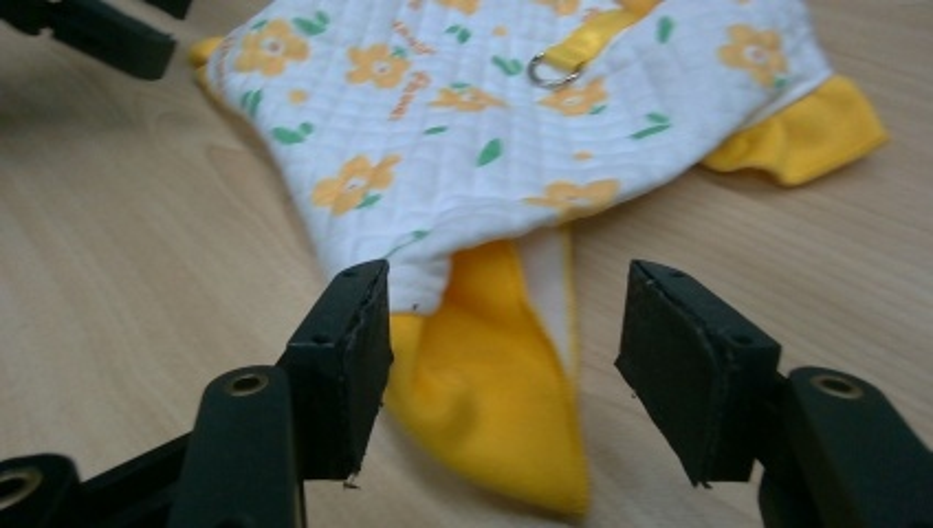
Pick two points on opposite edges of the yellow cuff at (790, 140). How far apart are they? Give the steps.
Physical size ≈ 2.7 cm
Endpoints: (775, 115), (813, 180)
Size in the image = √((813 - 775)² + (180 - 115)²) = 75 px
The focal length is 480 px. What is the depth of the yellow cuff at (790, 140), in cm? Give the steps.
Distance = focal length · physical size / size in the image = 480 · 2.7 / 75 = 17.3 cm
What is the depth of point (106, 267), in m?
0.176
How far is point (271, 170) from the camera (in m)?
0.200
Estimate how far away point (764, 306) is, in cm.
14.6
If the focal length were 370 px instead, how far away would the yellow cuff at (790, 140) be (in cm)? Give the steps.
Distance = focal length · physical size / size in the image = 370 · 2.7 / 75 = 13.3 cm
